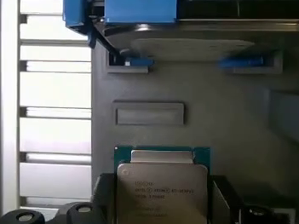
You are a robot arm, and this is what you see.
Q1. hey which is further back, the small raised grey bar at pixel (148, 112) or the larger silver hard drive at pixel (220, 18)
A1. small raised grey bar

Q2. Calculate the distance from point (16, 59) to the small raised grey bar at pixel (148, 112). [mm] A rough figure will do. Digits only.
A2. 122

Q3. Quick one: depth of the grey moulded fixture plate at pixel (220, 103) (mm)? A rough figure will do. Digits only.
A3. 274

